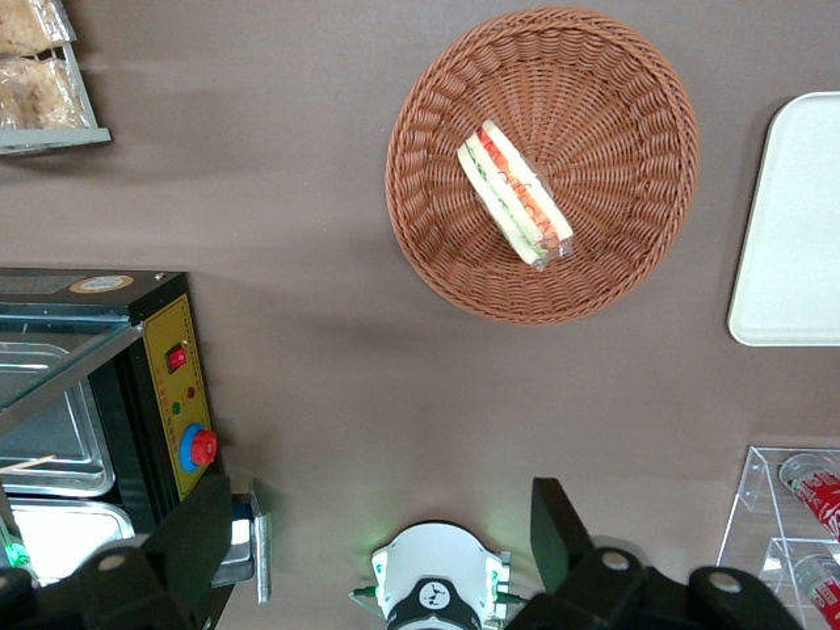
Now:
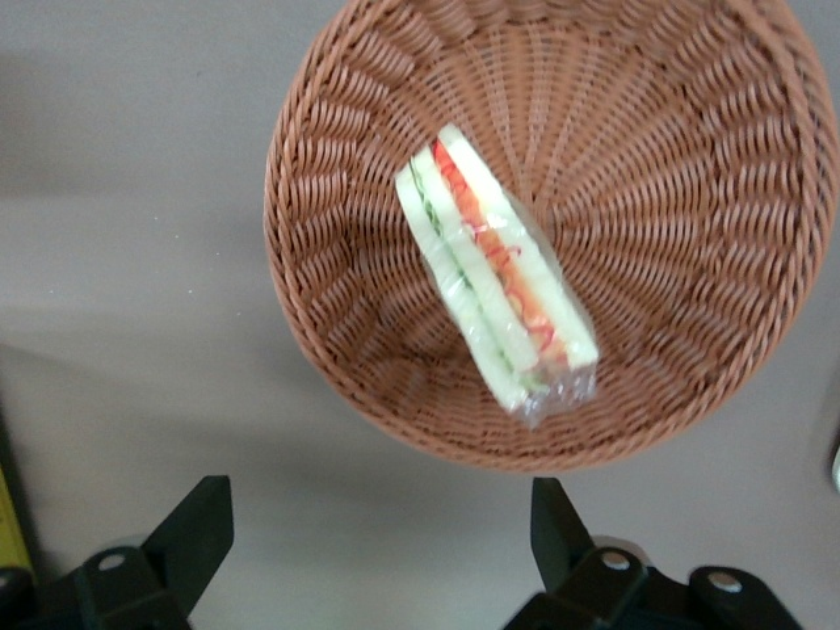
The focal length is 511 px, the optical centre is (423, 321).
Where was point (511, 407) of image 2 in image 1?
[529, 263]
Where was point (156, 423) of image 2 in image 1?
[297, 320]
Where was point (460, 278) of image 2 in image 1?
[499, 202]
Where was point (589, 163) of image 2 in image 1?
[567, 138]
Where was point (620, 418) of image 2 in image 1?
[592, 288]
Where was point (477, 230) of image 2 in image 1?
[507, 176]
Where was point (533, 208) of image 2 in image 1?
[536, 165]
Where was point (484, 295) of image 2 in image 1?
[513, 209]
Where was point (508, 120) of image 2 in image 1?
[520, 115]
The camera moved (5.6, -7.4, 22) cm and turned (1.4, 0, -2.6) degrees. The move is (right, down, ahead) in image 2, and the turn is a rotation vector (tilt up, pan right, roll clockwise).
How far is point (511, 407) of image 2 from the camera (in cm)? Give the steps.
In image 1: (529, 263)
Lens distortion: small
Without the rotation = (529, 263) rotated by (-1.4, 0, 2.6) degrees = (531, 280)
Shift in y = 280 - 407 = -127 px
Pixels from centre = 280 - 321 = -41 px
Depth = (focal length * move down - pixels from centre * move ahead) / shift = (511 * (-7.4) - (-41) * 22) / (-127) = (-3781.4 - (-902)) / (-127) = -2879.4 / (-127) = 22.7 cm
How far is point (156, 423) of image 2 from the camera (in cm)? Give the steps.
In image 1: (297, 320)
Lens distortion: small
Without the rotation = (297, 320) rotated by (-1.4, 0, 2.6) degrees = (297, 327)
Shift in x = 297 - 156 = 141 px
Pixels from centre = 297 - 423 = -126 px
Depth = (focal length * move right - pixels from centre * move ahead) / shift = (511 * 5.6 - (-126) * 22) / 141 = (2861.6 - (-2772)) / 141 = 5633.6 / 141 = 40.0 cm
